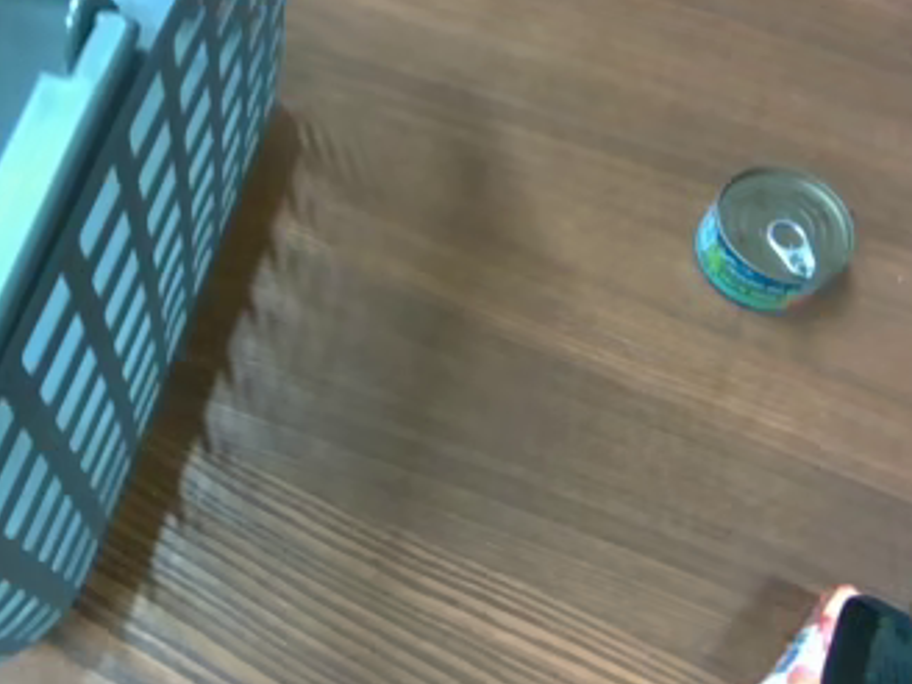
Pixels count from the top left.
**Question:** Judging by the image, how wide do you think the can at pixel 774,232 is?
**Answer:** 8.2 centimeters

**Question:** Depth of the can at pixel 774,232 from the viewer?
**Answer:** 47.8 centimeters

